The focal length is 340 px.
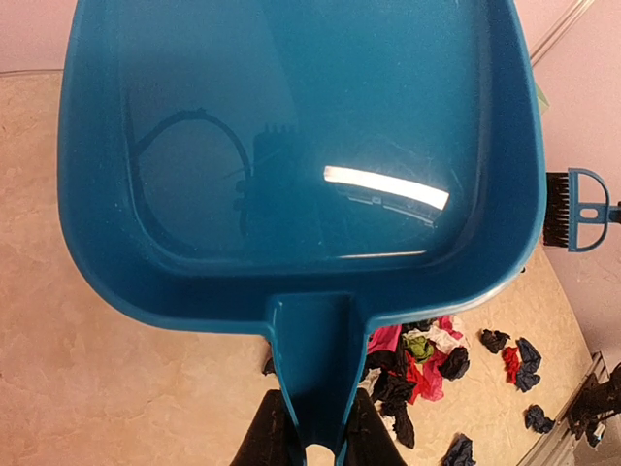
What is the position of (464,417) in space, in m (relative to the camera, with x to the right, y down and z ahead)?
(0.194, 0.233, 0.362)

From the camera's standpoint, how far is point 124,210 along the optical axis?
0.080 metres

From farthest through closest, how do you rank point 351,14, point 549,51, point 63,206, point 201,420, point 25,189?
1. point 549,51
2. point 25,189
3. point 201,420
4. point 351,14
5. point 63,206

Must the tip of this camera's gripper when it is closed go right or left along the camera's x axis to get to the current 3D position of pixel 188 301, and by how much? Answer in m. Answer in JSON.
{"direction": "left", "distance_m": 0.027}

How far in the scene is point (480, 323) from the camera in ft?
1.527

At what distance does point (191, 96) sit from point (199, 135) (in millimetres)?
11

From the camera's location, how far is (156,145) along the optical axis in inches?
3.22

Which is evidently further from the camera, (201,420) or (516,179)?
(201,420)

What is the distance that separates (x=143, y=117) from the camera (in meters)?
0.080

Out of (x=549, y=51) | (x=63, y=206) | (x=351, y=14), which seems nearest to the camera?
(x=63, y=206)

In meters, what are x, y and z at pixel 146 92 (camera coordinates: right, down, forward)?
(-0.044, -0.038, 0.079)

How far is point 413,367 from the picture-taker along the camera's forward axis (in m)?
0.358

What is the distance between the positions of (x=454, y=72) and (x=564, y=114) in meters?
0.884

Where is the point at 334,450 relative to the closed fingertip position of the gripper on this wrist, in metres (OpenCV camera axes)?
(0.004, 0.003, -0.020)

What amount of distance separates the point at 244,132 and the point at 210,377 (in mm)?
257

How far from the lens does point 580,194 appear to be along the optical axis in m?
0.662

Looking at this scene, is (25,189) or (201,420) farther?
(25,189)

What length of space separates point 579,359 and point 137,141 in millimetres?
847

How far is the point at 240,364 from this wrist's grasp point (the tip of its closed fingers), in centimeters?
22.3

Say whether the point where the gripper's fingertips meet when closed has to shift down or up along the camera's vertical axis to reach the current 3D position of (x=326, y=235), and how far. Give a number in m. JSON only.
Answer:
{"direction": "up", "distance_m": 0.050}

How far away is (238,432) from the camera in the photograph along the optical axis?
0.853 feet

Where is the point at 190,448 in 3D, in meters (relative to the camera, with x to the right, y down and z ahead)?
(-0.101, 0.179, 0.235)

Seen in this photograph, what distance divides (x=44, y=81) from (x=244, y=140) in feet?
1.627

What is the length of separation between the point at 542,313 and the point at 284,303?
699 millimetres

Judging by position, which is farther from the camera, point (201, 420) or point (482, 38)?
point (201, 420)

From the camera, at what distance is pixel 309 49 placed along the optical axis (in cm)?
8.3

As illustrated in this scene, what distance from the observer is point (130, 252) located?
0.077 metres
